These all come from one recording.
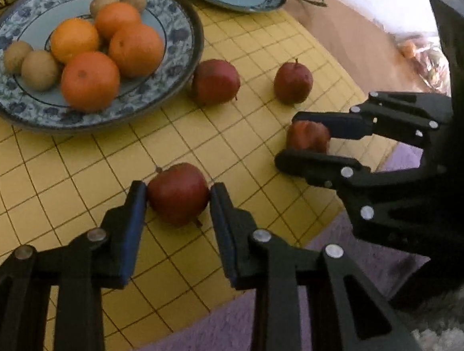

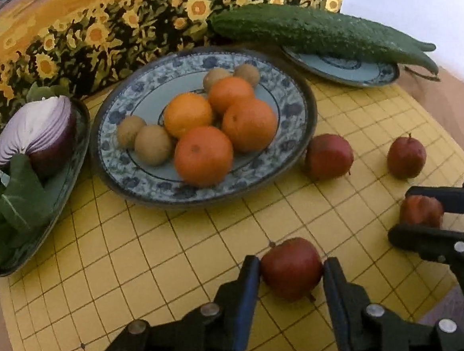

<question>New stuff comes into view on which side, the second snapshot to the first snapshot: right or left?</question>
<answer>Right.</answer>
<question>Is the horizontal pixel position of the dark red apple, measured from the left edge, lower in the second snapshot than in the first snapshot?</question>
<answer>No.</answer>
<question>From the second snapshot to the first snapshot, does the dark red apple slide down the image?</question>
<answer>No.</answer>
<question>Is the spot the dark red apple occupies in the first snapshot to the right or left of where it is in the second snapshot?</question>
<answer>Left.</answer>
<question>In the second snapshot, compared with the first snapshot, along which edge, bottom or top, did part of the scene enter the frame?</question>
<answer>Top.</answer>
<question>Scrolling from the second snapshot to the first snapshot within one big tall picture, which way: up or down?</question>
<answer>Down.</answer>
